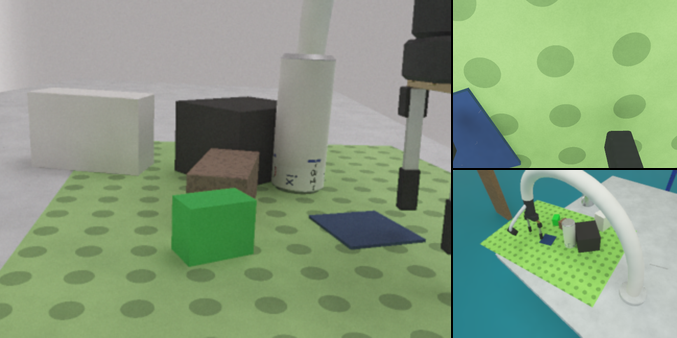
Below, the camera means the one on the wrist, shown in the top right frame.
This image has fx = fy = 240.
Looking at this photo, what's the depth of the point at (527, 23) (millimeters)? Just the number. 105
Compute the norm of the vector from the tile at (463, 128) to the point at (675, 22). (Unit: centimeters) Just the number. 12
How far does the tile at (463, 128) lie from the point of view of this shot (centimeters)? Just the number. 14
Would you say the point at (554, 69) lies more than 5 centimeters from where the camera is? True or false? true
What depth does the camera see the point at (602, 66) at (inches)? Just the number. 5
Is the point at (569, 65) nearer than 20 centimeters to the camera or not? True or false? true
